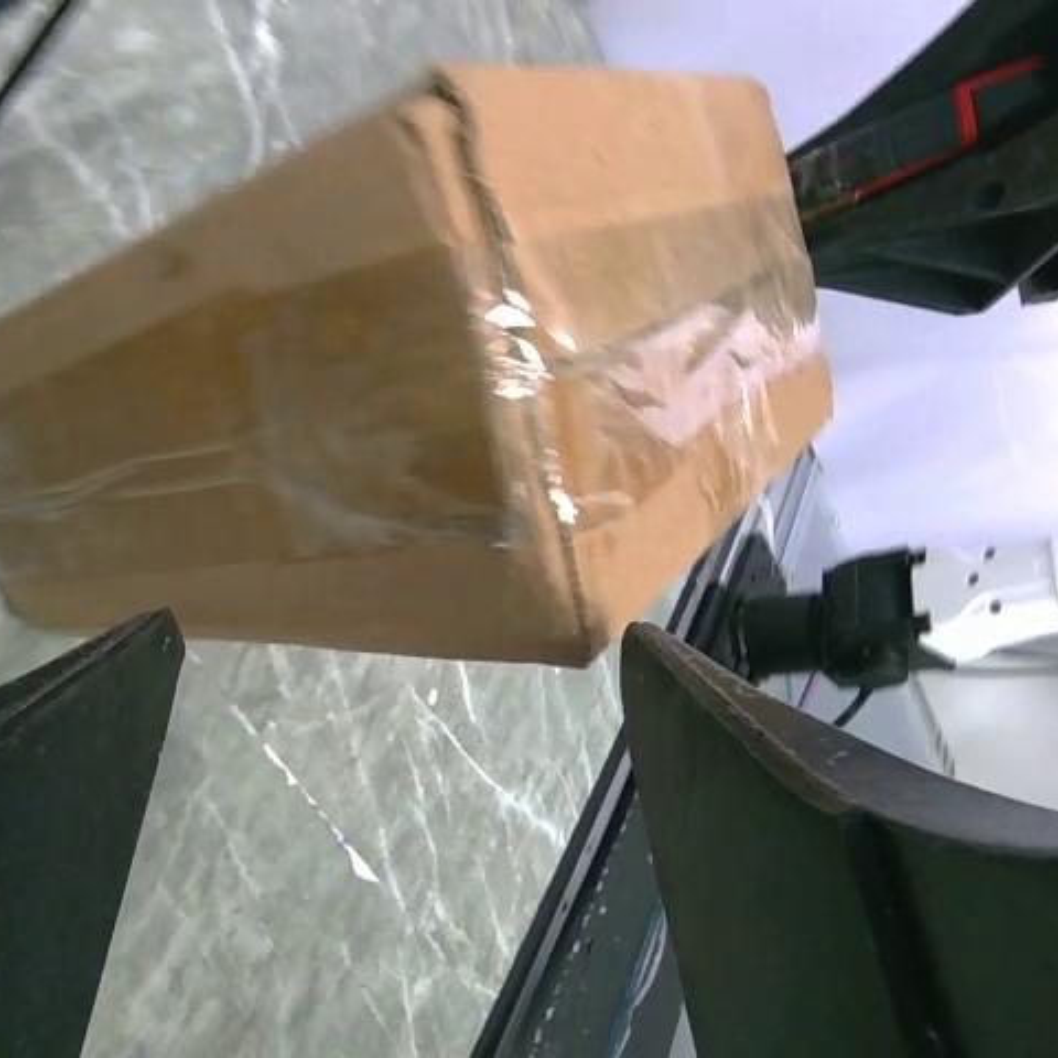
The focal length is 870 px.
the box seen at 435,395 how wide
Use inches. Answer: 3.7
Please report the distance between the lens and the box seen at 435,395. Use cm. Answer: 13.8
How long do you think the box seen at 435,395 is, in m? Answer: 0.251
